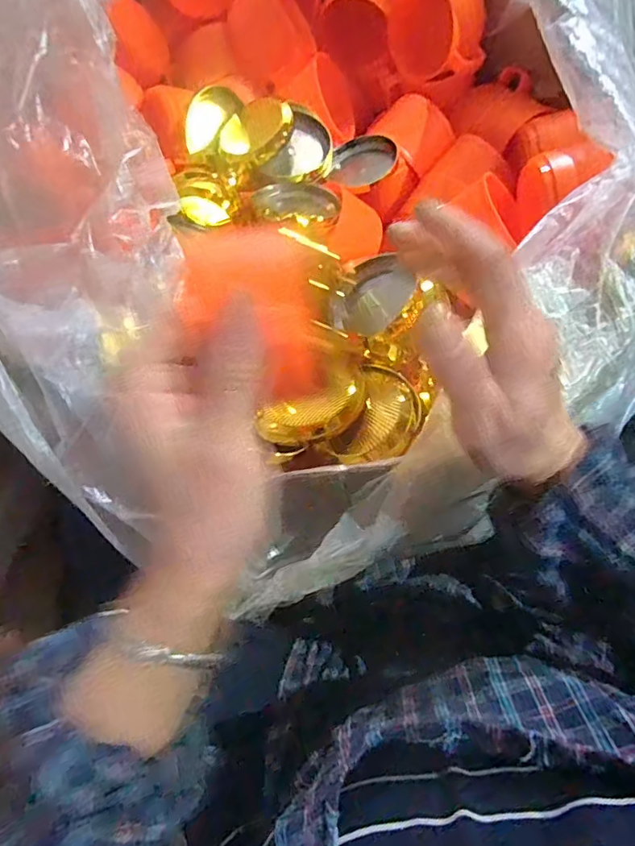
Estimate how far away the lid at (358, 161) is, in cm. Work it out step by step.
Edges: (331, 161), (397, 161)
Actual size ≈ 7.3 cm
Size in pixels = 397 − 331 = 66 px
Focal length ≈ 520 px
Depth = focal length × actual size ÷ size in pixels = 520 × 7.3 ÷ 66 = 57.5 cm
